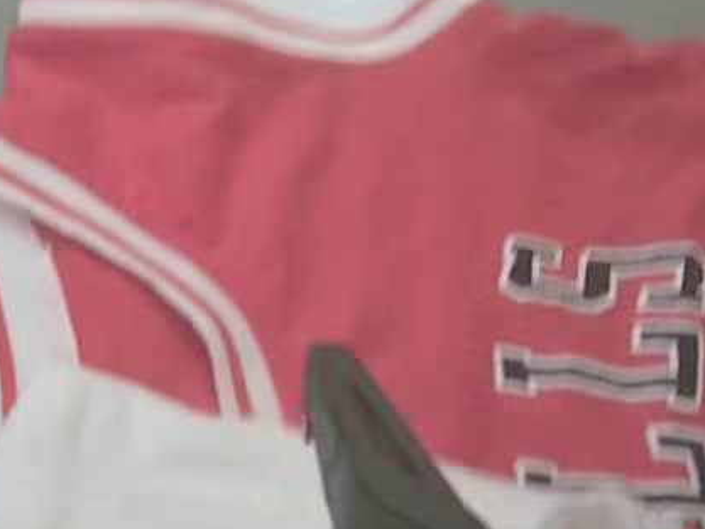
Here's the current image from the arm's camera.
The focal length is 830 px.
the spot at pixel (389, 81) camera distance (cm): 29
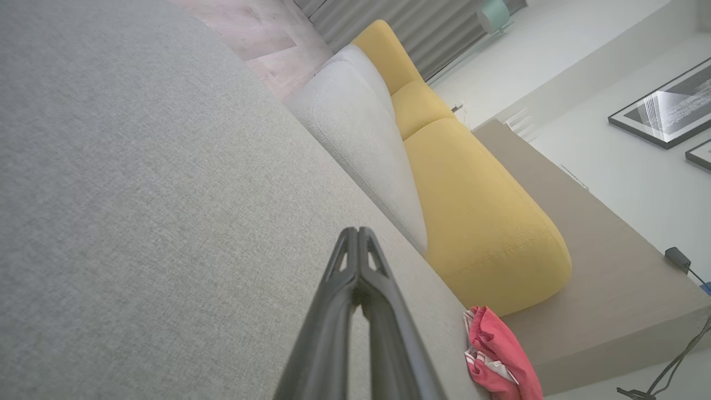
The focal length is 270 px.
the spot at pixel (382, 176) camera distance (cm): 74
